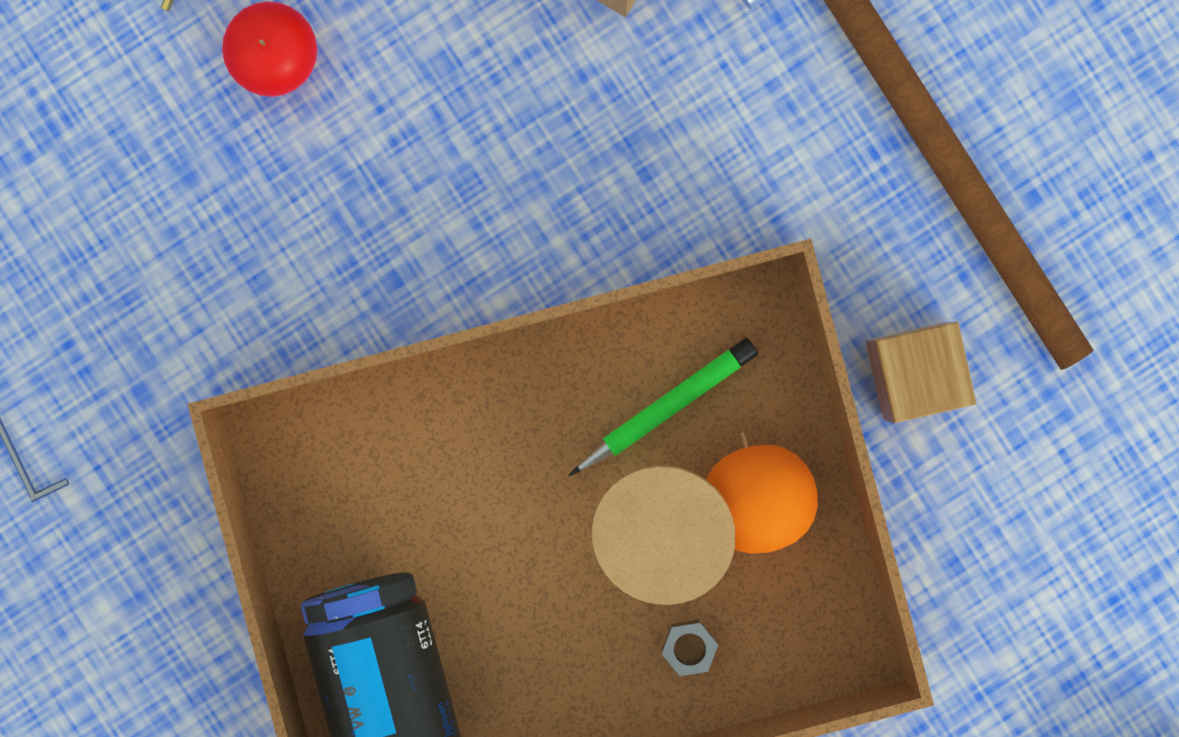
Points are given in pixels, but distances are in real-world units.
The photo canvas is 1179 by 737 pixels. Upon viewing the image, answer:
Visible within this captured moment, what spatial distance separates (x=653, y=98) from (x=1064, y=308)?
0.298 metres

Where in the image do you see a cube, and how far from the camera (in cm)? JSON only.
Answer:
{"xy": [921, 372], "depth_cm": 139.8}

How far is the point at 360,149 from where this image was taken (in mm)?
1449

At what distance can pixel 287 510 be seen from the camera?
1450mm

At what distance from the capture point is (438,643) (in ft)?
4.762

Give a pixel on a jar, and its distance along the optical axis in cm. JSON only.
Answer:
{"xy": [378, 660], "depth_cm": 137.2}

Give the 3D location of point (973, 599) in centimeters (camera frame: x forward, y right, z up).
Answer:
(145.4, 25.1, -15.1)

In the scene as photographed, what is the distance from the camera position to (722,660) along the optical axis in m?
1.452

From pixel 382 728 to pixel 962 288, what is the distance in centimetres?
46.8

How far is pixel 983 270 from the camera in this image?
4.759 feet

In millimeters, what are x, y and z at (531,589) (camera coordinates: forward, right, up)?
(1451, -38, -144)

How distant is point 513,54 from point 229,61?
18.4 centimetres

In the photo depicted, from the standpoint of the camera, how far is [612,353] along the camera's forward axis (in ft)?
4.752

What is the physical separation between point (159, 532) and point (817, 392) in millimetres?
440

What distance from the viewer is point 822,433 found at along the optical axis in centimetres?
144.9

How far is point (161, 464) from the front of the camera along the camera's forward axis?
1.452m
